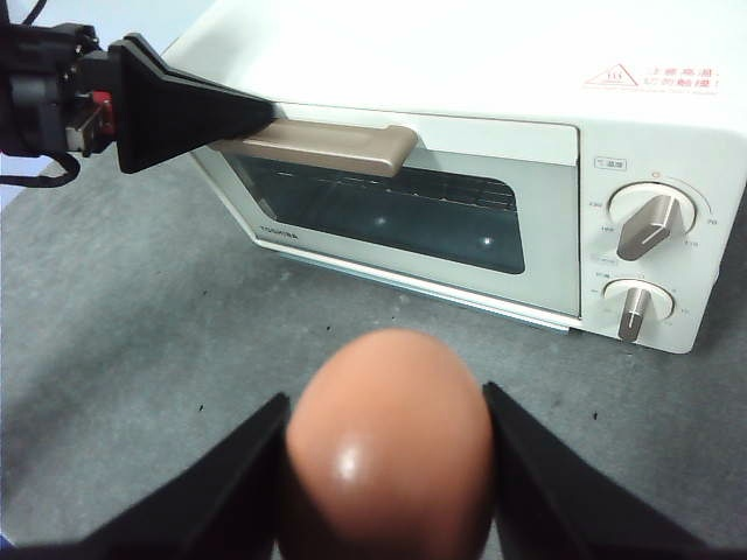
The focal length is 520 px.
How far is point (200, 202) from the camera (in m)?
0.60
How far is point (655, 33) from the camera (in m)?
0.23
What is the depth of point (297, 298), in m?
0.48
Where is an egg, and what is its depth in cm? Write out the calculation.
Position in the image: (388, 471)
Endpoints: (285, 444), (491, 444)
Size in the image = 491 - 285 = 206 px
True size: about 3.8 cm
Depth = focal length * true size / size in the image = 520 * 3.8 / 206 = 9.6 cm
